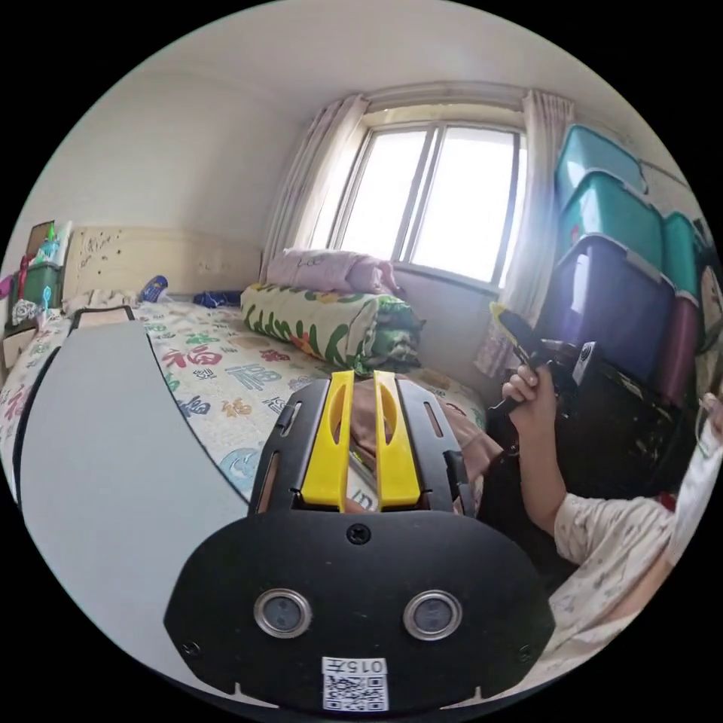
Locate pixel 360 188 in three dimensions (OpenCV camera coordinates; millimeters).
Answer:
(-59, -2087, 1907)

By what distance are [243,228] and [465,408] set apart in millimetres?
3100

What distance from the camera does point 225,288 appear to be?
2212 millimetres

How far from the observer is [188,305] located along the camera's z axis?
1.569 metres

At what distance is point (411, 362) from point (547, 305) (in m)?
0.912

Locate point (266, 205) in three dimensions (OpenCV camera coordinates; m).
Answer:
(-1.329, -2.218, 2.150)

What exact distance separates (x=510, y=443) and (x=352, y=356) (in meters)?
0.772

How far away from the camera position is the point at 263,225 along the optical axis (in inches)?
89.58

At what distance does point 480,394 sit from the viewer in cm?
131.6

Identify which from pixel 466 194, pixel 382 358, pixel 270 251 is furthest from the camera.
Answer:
pixel 270 251

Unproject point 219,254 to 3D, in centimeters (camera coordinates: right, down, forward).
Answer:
(-178.9, -140.7, 199.6)

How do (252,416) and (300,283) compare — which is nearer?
(252,416)

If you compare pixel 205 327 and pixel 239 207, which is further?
pixel 239 207

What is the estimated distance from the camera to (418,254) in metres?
1.747

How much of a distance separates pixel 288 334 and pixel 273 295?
14.78 inches

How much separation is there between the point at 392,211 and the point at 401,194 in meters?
0.207

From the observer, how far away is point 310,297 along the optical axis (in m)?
1.134

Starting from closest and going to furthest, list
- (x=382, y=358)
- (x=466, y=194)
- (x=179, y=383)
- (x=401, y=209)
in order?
(x=179, y=383) → (x=382, y=358) → (x=466, y=194) → (x=401, y=209)

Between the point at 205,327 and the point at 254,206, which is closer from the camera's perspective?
the point at 205,327

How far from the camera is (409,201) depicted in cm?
162.8

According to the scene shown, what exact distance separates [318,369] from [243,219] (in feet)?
8.364

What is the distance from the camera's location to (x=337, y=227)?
208.9cm

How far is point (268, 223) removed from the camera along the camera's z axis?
7.296ft
